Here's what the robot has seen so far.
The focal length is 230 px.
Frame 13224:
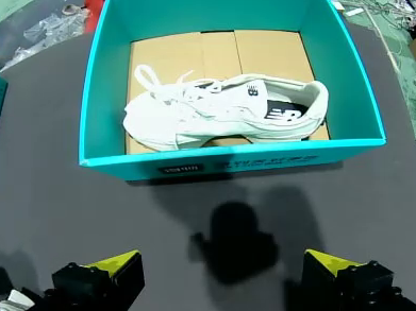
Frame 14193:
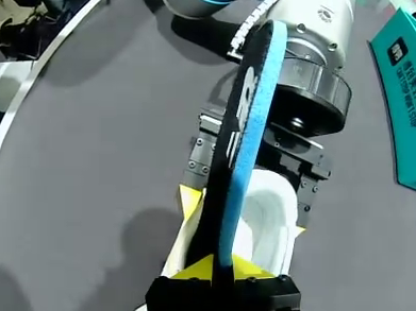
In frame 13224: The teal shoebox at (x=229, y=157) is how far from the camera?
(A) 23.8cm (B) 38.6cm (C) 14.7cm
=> (A)
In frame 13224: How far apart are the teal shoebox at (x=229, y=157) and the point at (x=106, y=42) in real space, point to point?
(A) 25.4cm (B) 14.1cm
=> (A)
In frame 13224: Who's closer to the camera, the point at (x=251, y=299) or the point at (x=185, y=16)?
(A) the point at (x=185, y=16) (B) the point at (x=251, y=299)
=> (B)
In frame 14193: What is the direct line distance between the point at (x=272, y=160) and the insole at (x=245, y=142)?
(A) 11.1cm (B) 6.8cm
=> (A)
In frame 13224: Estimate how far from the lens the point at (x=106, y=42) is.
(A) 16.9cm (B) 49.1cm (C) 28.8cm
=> (C)
